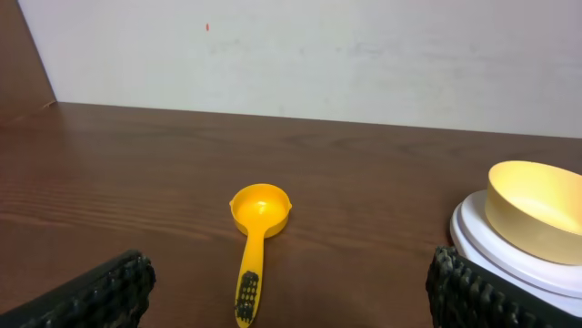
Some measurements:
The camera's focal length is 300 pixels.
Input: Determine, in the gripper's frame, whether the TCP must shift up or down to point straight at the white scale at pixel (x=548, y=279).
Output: Down
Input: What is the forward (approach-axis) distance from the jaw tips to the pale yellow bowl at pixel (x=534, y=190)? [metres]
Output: 0.207 metres
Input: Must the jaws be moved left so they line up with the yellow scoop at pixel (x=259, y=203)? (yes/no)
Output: Yes
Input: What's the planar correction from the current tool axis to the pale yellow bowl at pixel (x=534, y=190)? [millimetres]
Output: 266 millimetres right; 97 millimetres down
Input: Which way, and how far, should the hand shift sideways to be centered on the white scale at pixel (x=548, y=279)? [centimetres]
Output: 21.9 centimetres right
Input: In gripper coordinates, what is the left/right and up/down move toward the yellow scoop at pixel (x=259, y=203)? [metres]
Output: 0.040 metres left; 0.123 metres down
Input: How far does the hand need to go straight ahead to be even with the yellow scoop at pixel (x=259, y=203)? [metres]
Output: 0.222 metres
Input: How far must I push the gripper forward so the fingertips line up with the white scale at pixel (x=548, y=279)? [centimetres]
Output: 11.2 centimetres
